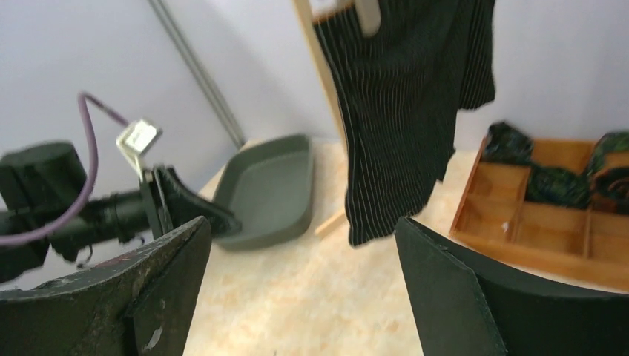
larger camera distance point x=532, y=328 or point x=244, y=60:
point x=244, y=60
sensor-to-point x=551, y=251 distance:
48.1 centimeters
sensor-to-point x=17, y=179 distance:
30.9 centimeters
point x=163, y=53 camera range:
87.6 centimeters
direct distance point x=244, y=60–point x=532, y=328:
90.9 centimeters
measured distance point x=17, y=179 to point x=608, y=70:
78.4 centimeters
